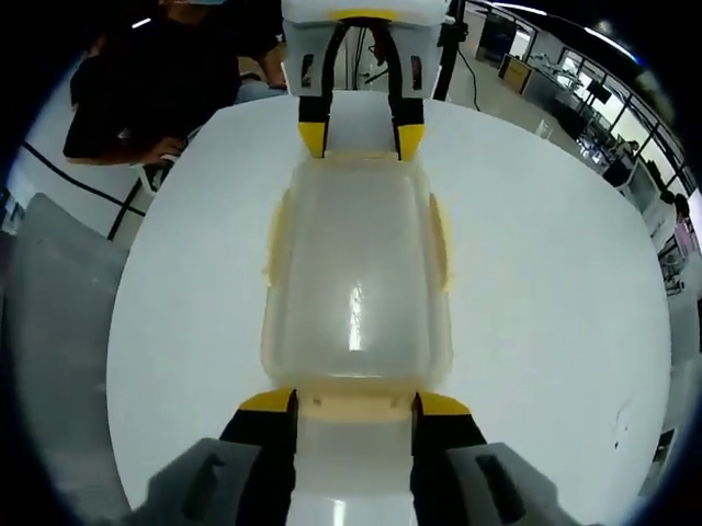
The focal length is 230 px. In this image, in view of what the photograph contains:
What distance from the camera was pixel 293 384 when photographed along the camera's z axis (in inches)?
4.68

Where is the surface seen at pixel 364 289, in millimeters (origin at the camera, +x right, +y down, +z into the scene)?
(7, 5, 133)

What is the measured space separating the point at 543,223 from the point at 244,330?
0.931 feet

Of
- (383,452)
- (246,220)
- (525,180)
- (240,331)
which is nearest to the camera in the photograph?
(383,452)

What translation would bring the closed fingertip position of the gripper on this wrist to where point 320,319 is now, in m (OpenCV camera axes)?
(-0.029, -0.033, 0.003)

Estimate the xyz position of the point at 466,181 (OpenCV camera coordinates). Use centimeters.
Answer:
(10.8, -9.5, 18.5)

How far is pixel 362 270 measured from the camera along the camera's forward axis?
0.138 m

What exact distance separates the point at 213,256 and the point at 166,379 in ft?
0.345

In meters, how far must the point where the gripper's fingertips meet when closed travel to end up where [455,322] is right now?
0.064

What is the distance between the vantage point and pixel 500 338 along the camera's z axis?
13.4cm

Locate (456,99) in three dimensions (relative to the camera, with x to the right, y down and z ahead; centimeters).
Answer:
(102.2, -178.5, 156.3)

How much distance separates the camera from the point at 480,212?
17.1 cm

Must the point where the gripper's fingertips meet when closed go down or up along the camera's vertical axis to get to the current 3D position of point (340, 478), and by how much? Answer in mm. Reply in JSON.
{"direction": "down", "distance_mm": 65}

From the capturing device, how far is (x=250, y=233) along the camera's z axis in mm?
163

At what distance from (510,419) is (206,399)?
0.210 metres

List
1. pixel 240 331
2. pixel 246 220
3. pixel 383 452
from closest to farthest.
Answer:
pixel 383 452, pixel 240 331, pixel 246 220

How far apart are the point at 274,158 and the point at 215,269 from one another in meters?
0.122

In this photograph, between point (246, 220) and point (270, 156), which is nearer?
point (246, 220)

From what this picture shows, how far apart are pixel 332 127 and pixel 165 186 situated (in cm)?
21.2

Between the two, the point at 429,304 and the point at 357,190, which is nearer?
the point at 429,304

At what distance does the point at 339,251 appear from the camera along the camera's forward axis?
0.469 ft

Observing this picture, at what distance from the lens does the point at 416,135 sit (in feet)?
0.488

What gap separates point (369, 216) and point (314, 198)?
0.141 feet

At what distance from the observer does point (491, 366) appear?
127mm

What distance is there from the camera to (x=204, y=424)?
0.112 metres

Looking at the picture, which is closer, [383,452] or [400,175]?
[383,452]

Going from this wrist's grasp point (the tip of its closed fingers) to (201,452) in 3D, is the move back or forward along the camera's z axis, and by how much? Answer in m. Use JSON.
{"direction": "back", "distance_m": 0.083}
